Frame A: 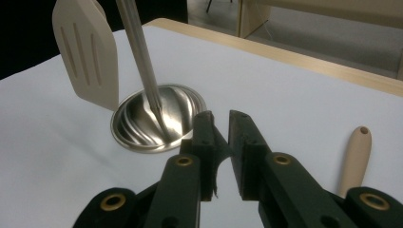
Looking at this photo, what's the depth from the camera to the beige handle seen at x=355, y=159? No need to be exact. I'd say 223 mm.
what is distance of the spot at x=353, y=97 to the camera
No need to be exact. Close to 317 mm.
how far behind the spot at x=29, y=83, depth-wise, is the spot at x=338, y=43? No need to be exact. About 1090 mm.
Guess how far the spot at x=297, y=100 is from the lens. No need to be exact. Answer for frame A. Around 323 mm.
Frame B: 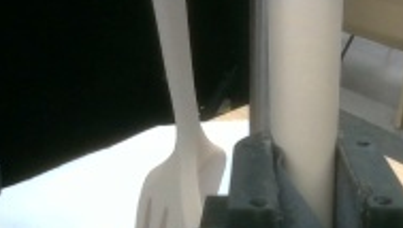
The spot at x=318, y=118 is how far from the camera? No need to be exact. It's roughly 91 mm from the lens.
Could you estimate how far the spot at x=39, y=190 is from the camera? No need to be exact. Approximately 520 mm.
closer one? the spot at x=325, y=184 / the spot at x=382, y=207 The spot at x=382, y=207 is the nearer one.
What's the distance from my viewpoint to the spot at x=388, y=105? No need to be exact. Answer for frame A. Roughly 296 mm from the viewpoint.
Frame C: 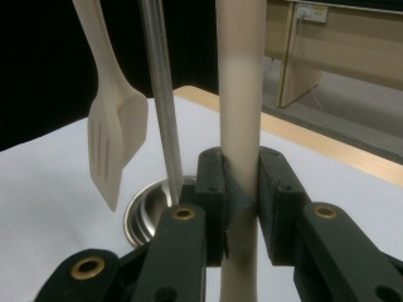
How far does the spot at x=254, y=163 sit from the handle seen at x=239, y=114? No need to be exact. Roughly 19 mm.
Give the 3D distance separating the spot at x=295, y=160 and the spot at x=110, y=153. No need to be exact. Roughly 301 mm.
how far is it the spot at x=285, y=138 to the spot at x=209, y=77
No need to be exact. My estimate is 845 mm.
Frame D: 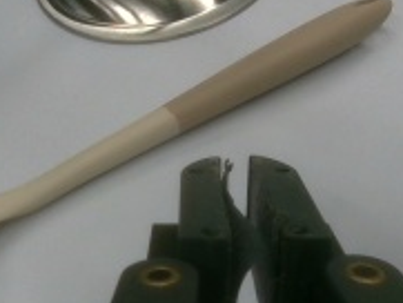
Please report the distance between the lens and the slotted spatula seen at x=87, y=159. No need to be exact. Roughly 205 mm.
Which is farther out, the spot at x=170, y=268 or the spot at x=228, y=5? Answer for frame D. Farther: the spot at x=228, y=5
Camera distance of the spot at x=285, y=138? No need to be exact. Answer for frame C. It's roughly 492 mm from the lens.
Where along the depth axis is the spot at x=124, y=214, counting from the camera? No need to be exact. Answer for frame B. About 480 mm from the camera.
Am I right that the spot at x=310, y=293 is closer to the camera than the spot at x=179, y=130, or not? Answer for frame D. yes
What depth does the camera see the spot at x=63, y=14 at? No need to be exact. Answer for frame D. 267 mm or so.
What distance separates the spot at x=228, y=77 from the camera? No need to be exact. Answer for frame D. Maybe 212 mm.
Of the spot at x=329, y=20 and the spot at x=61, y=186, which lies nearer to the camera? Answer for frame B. That's the spot at x=329, y=20.
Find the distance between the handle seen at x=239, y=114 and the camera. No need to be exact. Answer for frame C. Close to 87 mm.
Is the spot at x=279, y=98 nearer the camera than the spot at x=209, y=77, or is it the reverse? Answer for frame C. The spot at x=209, y=77 is nearer.
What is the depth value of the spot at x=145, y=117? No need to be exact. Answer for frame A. Approximately 316 mm.
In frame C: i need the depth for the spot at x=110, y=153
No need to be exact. Around 227 mm.
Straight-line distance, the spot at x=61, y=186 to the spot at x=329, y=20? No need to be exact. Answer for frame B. approx 482 mm
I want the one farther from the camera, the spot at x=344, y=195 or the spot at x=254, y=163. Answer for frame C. The spot at x=344, y=195, it's more distant.
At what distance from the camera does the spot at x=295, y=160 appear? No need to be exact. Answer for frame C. Around 428 mm.
